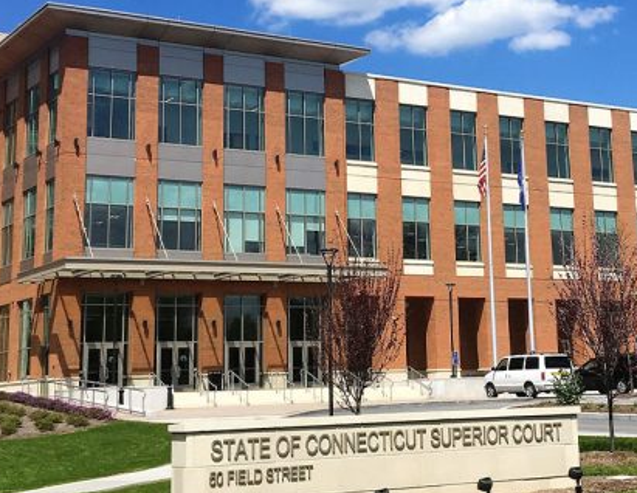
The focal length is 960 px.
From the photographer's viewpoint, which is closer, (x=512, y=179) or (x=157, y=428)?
(x=157, y=428)

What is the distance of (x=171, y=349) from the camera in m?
48.2

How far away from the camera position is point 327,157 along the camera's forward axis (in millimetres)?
54247

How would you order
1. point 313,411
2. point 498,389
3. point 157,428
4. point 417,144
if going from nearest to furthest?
1. point 157,428
2. point 313,411
3. point 498,389
4. point 417,144

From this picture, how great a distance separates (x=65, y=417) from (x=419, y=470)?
24226 millimetres

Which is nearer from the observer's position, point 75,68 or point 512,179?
point 75,68

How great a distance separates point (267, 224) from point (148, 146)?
767 cm

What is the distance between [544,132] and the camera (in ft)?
204

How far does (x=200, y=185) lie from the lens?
1975 inches

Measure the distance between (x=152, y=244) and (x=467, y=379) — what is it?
1775cm

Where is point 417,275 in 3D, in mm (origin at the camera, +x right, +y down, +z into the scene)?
(5731, 1658, 56272)

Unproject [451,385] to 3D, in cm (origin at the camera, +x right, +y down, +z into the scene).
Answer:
(688, 718, 5045)

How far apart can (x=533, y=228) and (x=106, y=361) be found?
2827 cm

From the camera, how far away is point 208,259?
48.7 m

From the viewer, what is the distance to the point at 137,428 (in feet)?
103

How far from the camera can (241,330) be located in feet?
164

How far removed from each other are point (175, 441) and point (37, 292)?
122 ft

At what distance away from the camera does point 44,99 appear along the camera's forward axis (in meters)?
50.0

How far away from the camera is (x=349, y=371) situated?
2799cm

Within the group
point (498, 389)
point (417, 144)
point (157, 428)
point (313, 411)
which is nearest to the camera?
point (157, 428)

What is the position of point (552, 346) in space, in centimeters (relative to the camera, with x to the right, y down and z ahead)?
(1395, 597, 5850)

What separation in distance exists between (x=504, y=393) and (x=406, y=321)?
11.1m
